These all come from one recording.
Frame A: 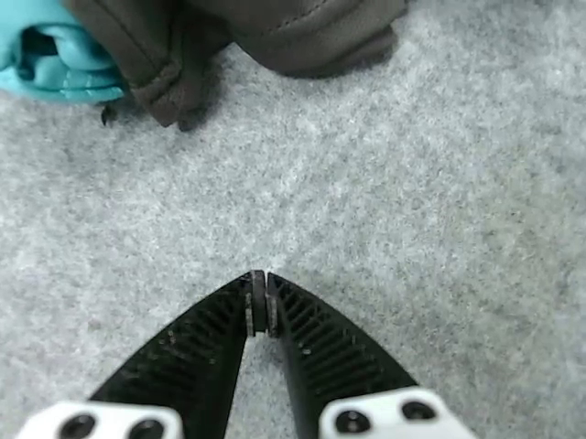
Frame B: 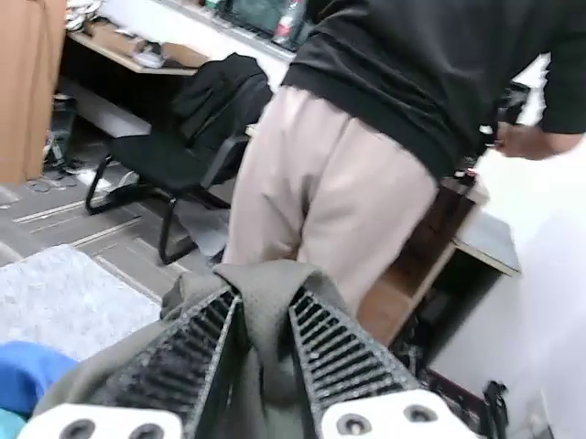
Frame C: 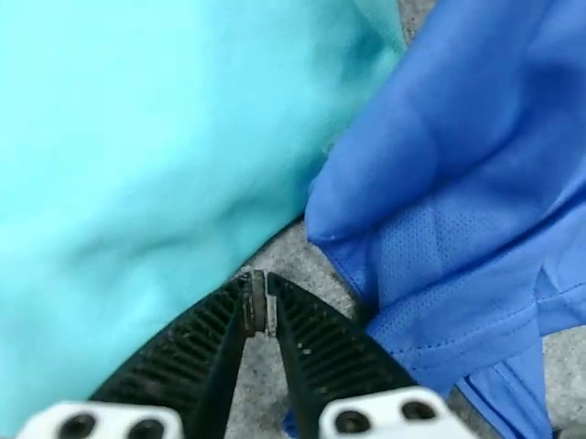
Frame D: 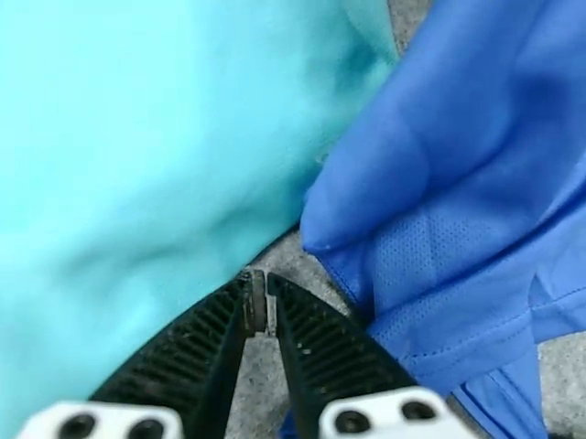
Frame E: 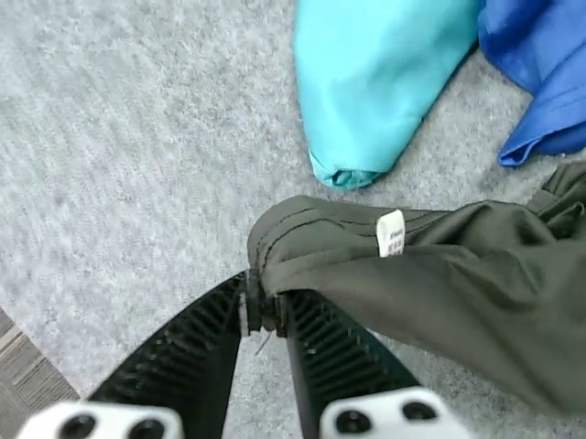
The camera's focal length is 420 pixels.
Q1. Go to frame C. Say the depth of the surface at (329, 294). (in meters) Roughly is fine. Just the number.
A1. 0.15

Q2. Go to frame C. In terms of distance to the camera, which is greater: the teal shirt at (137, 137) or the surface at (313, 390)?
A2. teal shirt at (137, 137)

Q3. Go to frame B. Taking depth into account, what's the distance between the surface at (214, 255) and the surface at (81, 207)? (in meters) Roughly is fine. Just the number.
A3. 0.60

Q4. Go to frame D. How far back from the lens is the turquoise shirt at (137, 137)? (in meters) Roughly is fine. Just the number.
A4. 0.13

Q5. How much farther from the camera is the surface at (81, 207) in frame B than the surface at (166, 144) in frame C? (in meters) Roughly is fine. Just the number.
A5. 1.63

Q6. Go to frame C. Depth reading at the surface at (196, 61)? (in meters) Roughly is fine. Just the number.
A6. 0.13

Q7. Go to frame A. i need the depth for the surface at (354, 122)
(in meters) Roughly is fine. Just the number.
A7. 0.17

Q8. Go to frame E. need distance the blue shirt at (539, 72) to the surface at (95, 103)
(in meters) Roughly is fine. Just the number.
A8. 0.24

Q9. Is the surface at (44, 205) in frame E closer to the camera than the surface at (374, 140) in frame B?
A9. yes

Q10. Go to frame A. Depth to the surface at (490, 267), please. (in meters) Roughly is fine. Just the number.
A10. 0.16

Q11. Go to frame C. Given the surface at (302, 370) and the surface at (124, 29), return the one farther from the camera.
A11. surface at (124, 29)

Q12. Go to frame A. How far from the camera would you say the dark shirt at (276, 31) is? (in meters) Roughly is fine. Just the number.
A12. 0.16

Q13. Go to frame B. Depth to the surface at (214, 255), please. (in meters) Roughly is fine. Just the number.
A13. 1.73

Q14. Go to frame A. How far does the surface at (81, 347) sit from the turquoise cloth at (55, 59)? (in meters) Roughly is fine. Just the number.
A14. 0.11

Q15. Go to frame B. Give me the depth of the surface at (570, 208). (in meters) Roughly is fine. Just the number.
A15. 1.33

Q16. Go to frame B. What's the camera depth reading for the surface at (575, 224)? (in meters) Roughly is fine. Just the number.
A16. 1.32

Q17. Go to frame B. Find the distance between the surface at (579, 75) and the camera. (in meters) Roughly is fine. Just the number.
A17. 0.57

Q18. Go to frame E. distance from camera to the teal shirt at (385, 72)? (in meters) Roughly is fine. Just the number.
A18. 0.20

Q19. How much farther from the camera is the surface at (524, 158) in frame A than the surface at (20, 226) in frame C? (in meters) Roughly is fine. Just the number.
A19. 0.04

